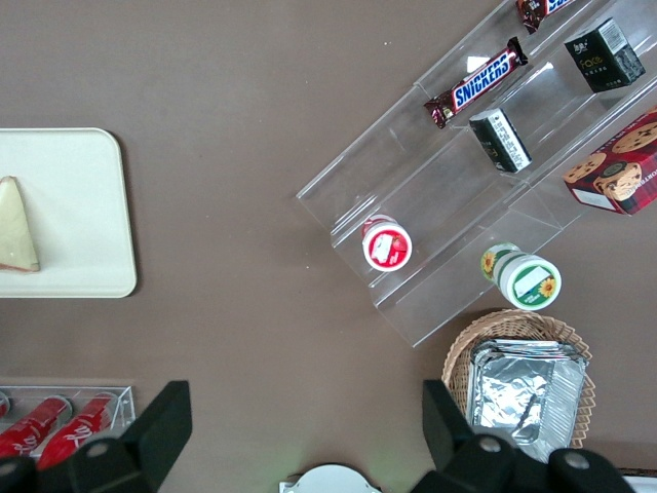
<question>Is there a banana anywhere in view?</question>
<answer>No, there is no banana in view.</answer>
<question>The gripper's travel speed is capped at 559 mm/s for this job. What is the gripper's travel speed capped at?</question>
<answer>559 mm/s</answer>
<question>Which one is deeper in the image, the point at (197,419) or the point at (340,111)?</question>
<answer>Measured from the camera, the farther of the point at (340,111) and the point at (197,419) is the point at (197,419).</answer>
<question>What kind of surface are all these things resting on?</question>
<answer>A plain brownish-grey tabletop</answer>
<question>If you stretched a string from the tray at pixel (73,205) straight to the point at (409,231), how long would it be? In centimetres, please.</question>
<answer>The straight-line distance between the tray at pixel (73,205) and the point at (409,231) is 50.4 centimeters.</answer>
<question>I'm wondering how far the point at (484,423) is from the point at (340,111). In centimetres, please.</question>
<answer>Measured in 3D, the distance from the point at (340,111) to the point at (484,423) is 50.1 centimeters.</answer>
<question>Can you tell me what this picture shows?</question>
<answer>A robot's view of a brownish-grey surface with snacks and small tubs on a clear rack, a foil package in a wicker basket, red bottles in a clear bin and a pale wedge on a white tray.</answer>
